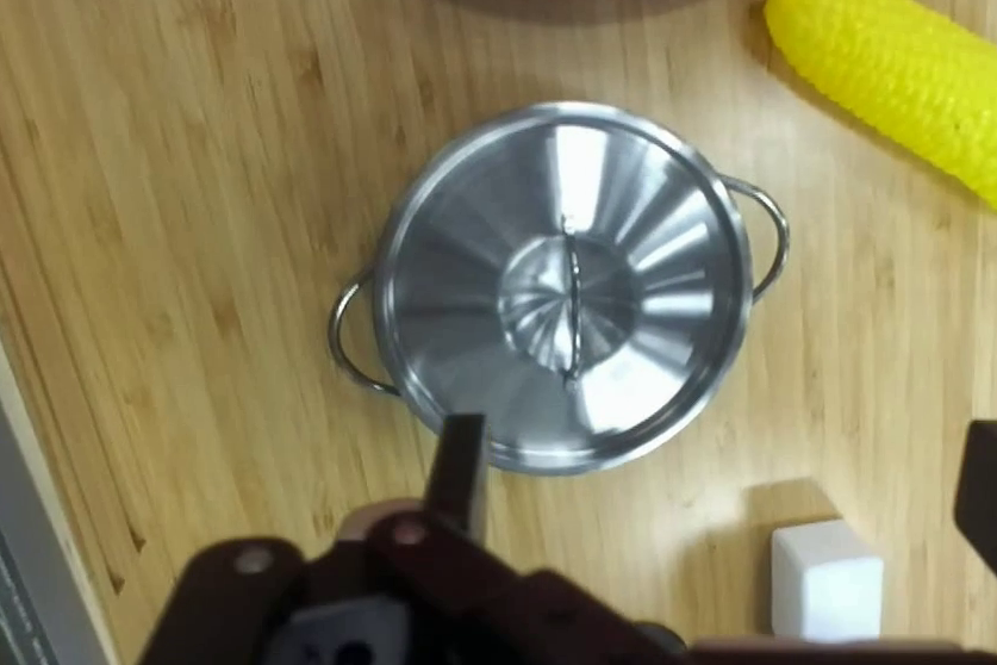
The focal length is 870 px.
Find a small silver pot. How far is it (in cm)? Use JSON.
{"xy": [559, 277], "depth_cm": 26.6}
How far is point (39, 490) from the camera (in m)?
0.260
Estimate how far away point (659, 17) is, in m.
0.307
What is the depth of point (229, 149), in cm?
30.0
